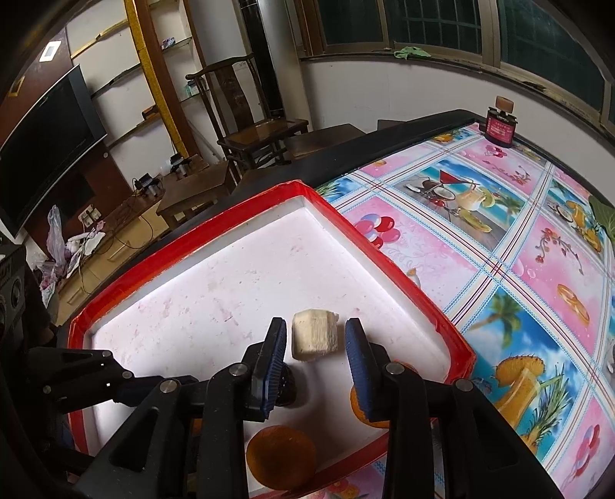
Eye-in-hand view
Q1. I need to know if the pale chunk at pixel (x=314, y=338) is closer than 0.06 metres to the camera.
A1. No

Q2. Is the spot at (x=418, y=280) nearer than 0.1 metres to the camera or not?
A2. No

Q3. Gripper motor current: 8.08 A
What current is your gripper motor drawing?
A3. My gripper motor is drawing 8.08 A.

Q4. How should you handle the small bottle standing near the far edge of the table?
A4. Grip it gently around its body and keep it upright so that it doesn't tip or spill.

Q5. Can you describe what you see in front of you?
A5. My black gripper is over a white tray with a red border, with a pale chunk between its fingers and round orange-brown items nearby, on a table with a colourful fruit-and-drinks cloth, and there are wooden chairs, shelves and a TV in the background.

